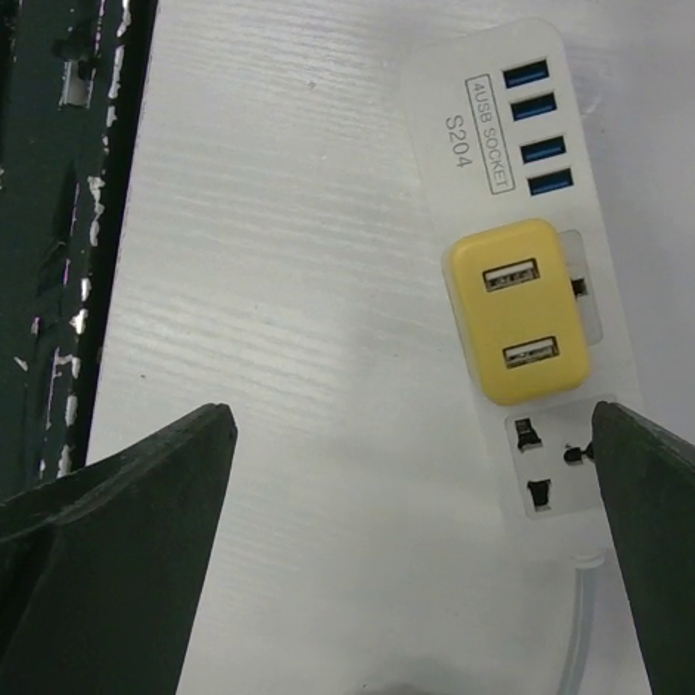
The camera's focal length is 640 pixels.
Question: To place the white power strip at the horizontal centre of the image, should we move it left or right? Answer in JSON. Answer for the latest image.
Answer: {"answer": "left"}

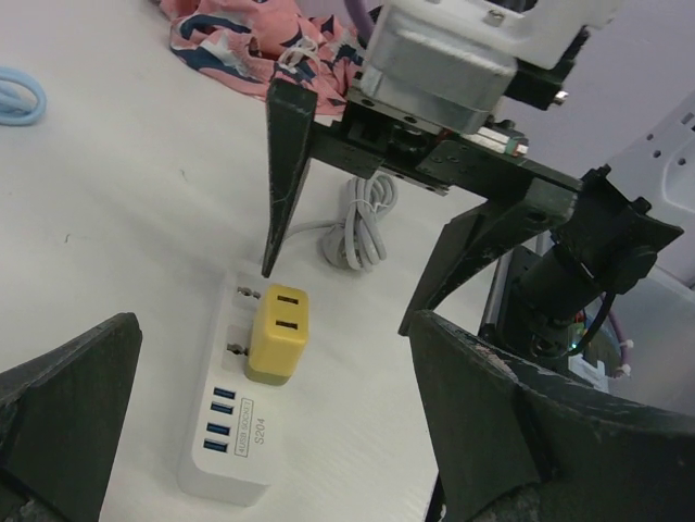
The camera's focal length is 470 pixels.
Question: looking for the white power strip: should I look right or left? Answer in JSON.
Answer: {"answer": "left"}

